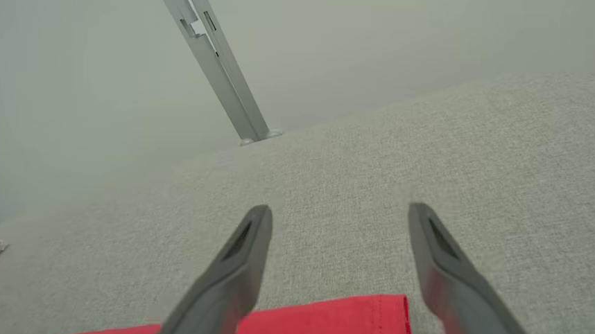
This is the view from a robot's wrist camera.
Question: Depth estimate for the point at <335, 222>, please. Give it in centimeters.
Answer: 26.1

Question: Work out which of the point at <587, 42> and the point at <295, 274> is closer to the camera.
Answer: point at <295, 274>

Question: Camera-to-point at <24, 44> range? Give it in centimeters.
Answer: 74.1

